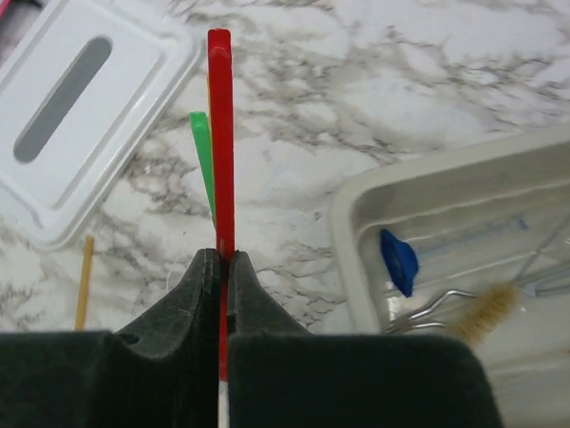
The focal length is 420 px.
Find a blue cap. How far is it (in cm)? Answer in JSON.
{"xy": [399, 254], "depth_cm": 33.6}
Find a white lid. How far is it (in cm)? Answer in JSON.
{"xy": [94, 72], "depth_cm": 46.6}
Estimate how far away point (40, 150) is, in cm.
46.0
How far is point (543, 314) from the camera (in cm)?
33.2
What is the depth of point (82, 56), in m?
0.475
